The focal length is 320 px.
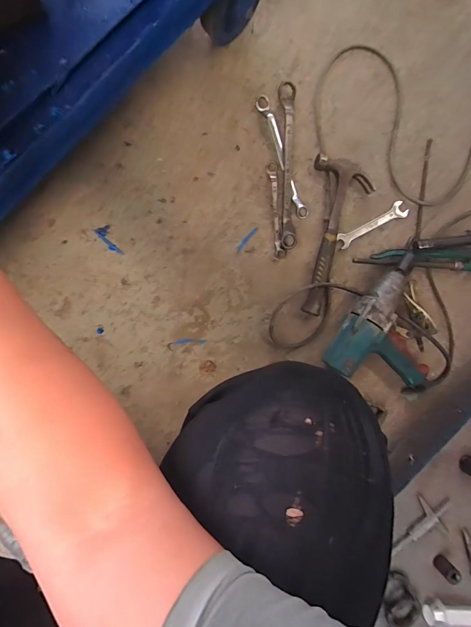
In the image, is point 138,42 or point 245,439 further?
point 138,42

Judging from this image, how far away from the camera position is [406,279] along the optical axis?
69.2cm

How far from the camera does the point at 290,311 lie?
2.166 ft

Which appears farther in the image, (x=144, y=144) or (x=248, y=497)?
(x=144, y=144)

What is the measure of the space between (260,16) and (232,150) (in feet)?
0.907

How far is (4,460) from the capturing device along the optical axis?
0.719 ft

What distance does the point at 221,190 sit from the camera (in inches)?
25.70

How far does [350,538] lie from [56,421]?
21.0 cm

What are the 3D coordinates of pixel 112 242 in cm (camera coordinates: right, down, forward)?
(-24.0, -13.9, 63.0)

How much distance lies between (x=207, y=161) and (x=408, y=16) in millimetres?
518

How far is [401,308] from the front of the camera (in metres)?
0.713

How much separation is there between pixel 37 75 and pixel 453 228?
0.781 meters

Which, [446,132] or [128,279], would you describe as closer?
[128,279]

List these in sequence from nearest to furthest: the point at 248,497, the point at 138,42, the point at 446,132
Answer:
the point at 248,497 → the point at 138,42 → the point at 446,132

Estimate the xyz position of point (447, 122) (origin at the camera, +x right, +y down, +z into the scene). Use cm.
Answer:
(46.4, -41.9, 70.8)

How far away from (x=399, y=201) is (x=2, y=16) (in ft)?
2.310

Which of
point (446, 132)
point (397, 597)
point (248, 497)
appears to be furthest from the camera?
point (446, 132)

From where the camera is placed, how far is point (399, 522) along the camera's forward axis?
62.3cm

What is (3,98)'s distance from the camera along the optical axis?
15.32 inches

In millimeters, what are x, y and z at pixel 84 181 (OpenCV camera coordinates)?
(-292, -256, 624)

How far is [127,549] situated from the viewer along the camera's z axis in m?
0.189

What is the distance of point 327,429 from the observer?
207mm

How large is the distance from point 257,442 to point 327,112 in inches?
27.37
